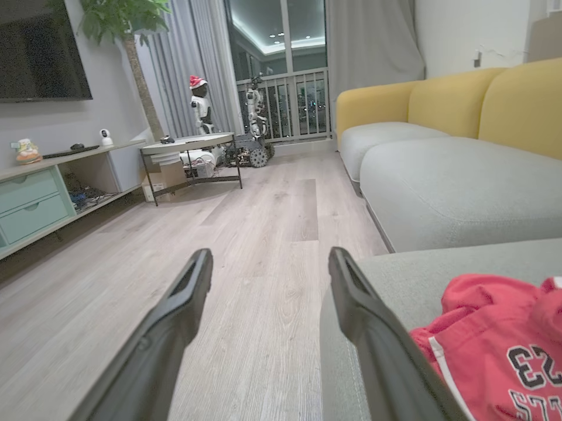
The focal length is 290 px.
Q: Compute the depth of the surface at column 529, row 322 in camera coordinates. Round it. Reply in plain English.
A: The depth is 24 cm.
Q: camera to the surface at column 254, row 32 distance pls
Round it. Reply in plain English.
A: Looks like 369 cm.
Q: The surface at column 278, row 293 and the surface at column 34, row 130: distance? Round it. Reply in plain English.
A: 202 cm
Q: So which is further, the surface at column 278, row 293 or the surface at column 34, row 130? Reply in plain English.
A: The surface at column 34, row 130 is deeper.
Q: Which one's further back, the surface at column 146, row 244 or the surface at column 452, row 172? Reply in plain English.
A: The surface at column 146, row 244 sits farther back.
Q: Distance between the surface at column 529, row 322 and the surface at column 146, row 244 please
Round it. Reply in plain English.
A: About 169 cm apart.
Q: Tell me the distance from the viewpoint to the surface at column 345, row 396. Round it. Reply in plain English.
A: It's roughly 32 cm from the lens.
